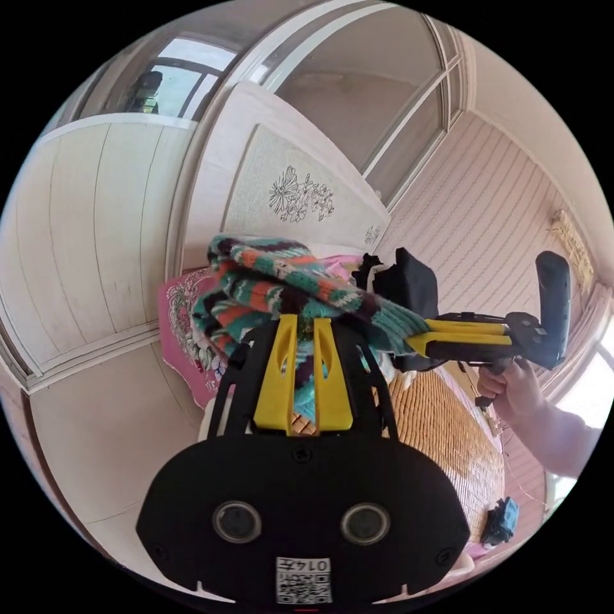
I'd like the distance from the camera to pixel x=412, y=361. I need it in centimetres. around 44.6 centimetres
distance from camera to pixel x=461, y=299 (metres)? around 1.522 metres
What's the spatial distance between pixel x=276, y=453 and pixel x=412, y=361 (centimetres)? around 51.0 centimetres
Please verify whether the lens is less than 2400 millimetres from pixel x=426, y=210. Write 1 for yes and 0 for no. 1
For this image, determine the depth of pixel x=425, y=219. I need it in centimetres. around 154.0 centimetres
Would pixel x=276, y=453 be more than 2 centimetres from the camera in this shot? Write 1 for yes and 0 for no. 1
